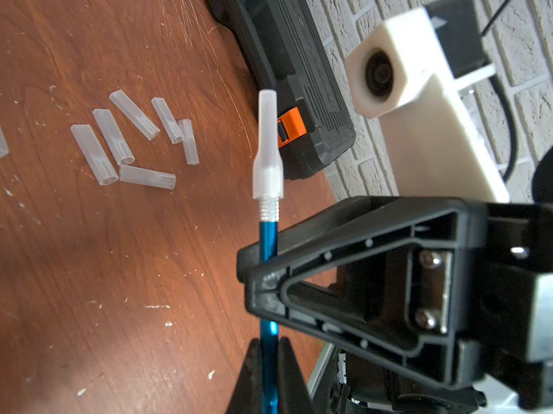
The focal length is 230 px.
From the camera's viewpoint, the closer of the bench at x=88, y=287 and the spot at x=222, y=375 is the bench at x=88, y=287.
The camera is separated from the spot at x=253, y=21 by 33.2 cm.
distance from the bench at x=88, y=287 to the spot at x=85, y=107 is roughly 12.3 cm
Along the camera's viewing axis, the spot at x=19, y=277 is 12.0 cm out.
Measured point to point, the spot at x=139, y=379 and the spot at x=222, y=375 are 7.0 cm apart.
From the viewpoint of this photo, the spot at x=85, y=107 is 17.2 cm away.
